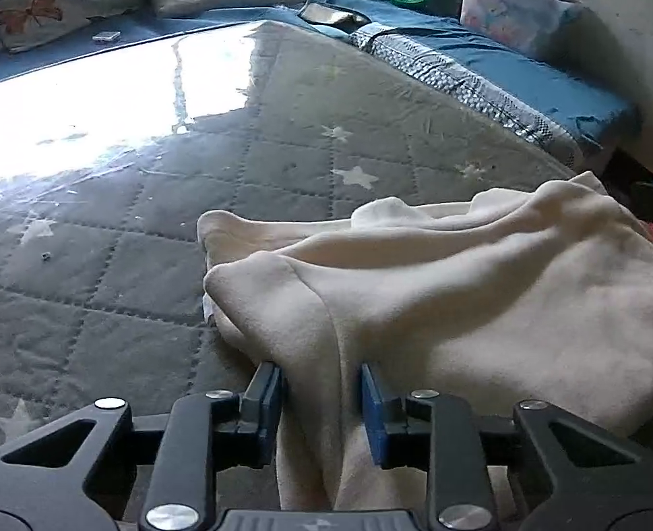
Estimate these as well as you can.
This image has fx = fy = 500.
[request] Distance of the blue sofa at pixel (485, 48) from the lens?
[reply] Around 60.6 inches.
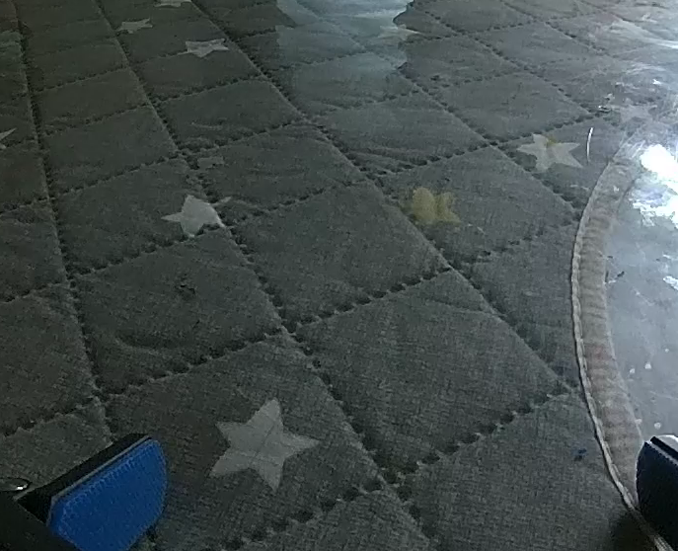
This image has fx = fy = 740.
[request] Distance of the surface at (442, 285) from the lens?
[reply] Around 8.5 inches.
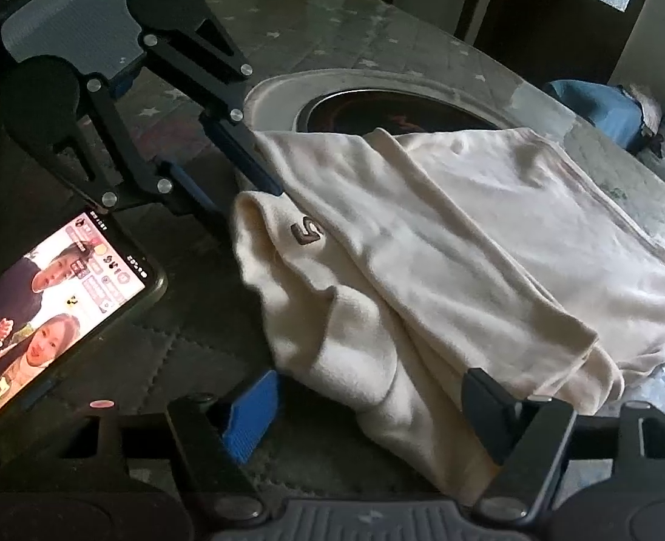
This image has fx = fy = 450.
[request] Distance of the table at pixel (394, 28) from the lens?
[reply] Around 26.3 inches.
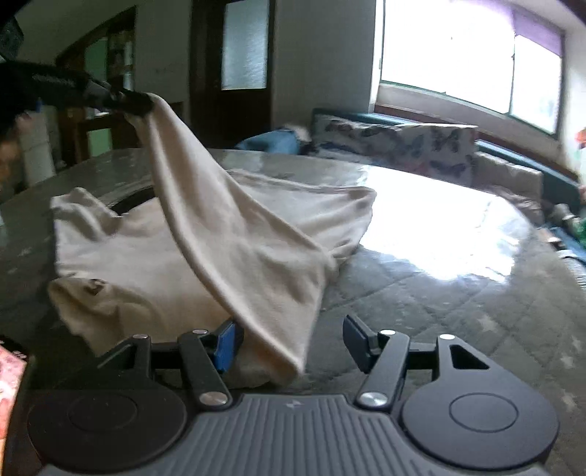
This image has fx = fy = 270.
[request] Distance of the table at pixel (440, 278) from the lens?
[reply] Around 9.1 inches.
